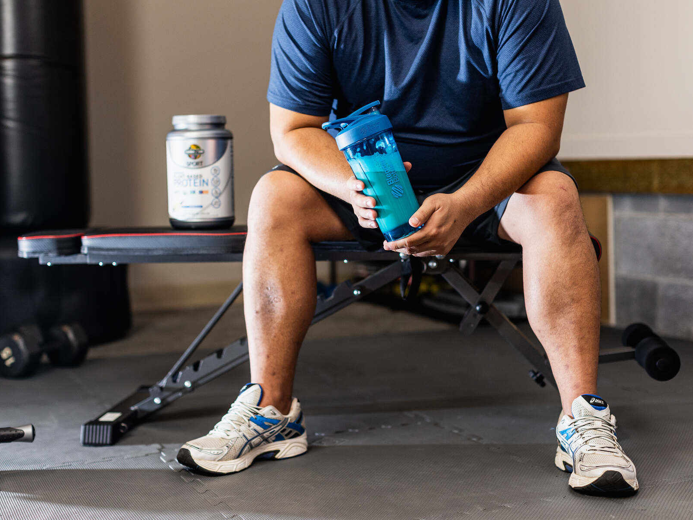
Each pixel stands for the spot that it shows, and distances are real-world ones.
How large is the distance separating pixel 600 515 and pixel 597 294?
0.38m

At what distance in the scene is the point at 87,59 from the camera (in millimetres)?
3143

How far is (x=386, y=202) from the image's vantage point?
1.21 meters

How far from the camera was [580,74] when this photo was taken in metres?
1.42

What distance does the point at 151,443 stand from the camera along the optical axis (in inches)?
61.7

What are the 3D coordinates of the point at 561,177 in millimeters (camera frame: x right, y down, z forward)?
(384, -146, 1348)

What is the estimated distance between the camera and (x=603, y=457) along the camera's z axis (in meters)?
1.24

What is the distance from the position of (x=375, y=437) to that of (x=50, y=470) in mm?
645

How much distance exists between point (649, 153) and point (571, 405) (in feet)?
5.59

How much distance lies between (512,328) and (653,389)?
62cm

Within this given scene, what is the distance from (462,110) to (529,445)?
683 millimetres

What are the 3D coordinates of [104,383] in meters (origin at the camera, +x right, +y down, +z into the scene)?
(-0.70, 0.35, 2.16)

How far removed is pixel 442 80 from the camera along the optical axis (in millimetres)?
1502

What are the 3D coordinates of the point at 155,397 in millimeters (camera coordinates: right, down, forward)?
(-425, 304, 1670)

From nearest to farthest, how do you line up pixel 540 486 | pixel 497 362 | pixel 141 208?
pixel 540 486 → pixel 497 362 → pixel 141 208

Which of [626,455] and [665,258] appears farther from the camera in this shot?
[665,258]

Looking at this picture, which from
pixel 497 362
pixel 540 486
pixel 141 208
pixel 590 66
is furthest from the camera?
pixel 141 208

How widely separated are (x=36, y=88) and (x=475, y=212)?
1897mm

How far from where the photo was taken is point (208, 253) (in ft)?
5.20

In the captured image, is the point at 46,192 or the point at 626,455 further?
the point at 46,192

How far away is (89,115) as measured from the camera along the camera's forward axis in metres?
3.17

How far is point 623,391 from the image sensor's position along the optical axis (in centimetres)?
196

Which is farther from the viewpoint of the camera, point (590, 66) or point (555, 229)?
point (590, 66)
